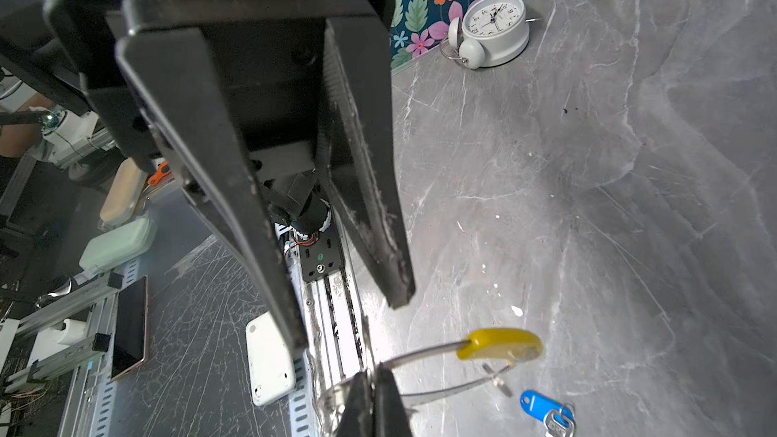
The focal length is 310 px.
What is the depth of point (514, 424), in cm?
32.9
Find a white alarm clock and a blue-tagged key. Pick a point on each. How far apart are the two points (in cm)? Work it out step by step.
White alarm clock: pixel (491, 35), depth ≈ 52.5 cm
Blue-tagged key: pixel (537, 404), depth ≈ 32.7 cm
Offset across the image ≈ 46.5 cm
Depth offset = 52.5 - 32.7 = 19.8 cm
Total distance = √(offset across the image² + depth offset²) = √(46.5² + 19.8²) = 50.5 cm
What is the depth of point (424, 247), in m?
0.454
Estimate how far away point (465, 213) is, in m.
0.455
